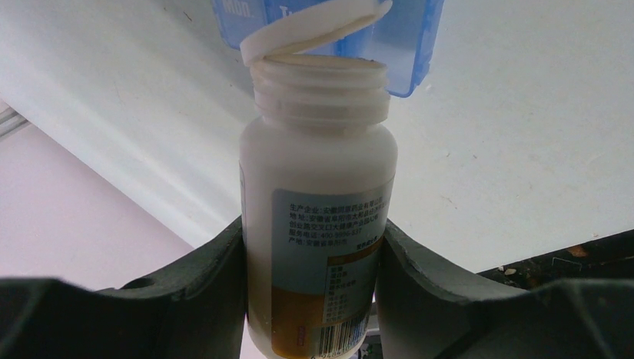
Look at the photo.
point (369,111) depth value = 87 millimeters.
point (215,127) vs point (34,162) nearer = Point (215,127).
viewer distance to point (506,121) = 124 millimeters.
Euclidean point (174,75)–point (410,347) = 222 millimeters.
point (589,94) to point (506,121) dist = 26 millimeters.
